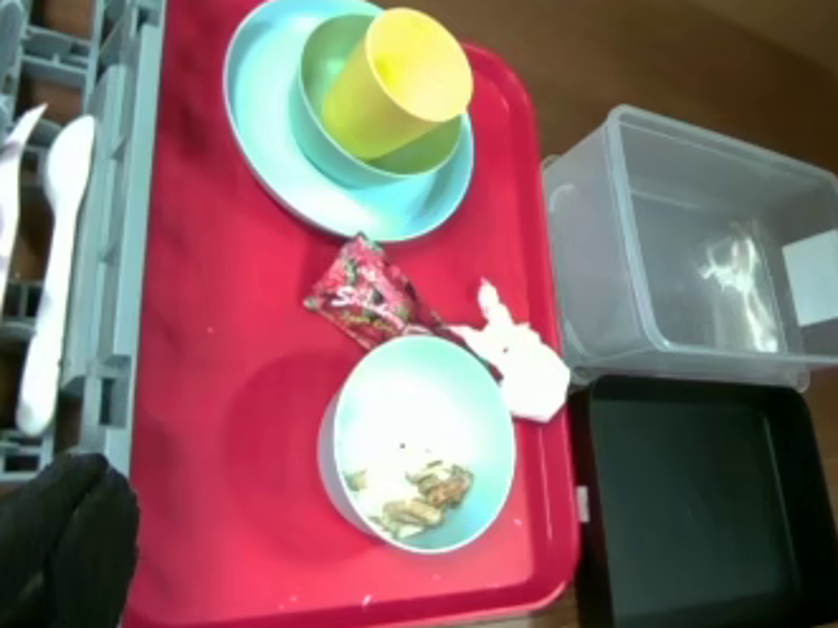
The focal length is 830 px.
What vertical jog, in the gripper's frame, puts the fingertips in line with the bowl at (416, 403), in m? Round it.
Shift 0.25m down.
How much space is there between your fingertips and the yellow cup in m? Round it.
That's about 0.40m.
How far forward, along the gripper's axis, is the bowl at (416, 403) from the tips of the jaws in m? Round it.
I'd say 0.32m.
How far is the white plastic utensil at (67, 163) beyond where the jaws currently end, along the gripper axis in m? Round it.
It's 0.29m.
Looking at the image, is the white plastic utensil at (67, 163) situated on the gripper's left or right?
The white plastic utensil at (67, 163)? left.
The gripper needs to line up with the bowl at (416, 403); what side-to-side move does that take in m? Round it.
My estimate is 0.07m to the left.
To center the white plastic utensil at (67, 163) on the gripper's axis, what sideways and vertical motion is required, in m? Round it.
Move 0.22m to the left and 0.08m down.
